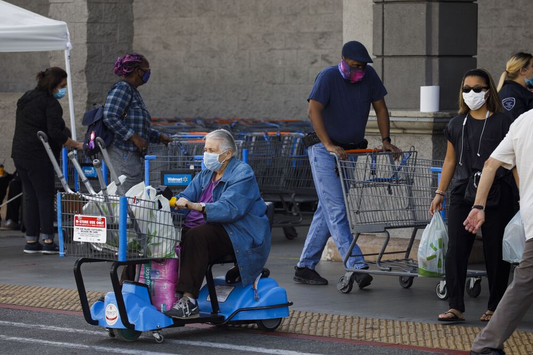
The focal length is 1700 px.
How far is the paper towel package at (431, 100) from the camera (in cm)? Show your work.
Endpoints: (429, 85), (429, 112)
Actual size ≈ 26.2 cm
Size in pixels = 112 - 85 = 27 px
Distance = focal length * actual size / size in pixels = 1700 * 26.2 / 27 = 1649.6 cm
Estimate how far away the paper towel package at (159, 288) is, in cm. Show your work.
Endpoints: (163, 260), (163, 312)
Actual size ≈ 33.8 cm
Size in pixels = 312 - 260 = 52 px
Distance = focal length * actual size / size in pixels = 1700 * 33.8 / 52 = 1105.0 cm
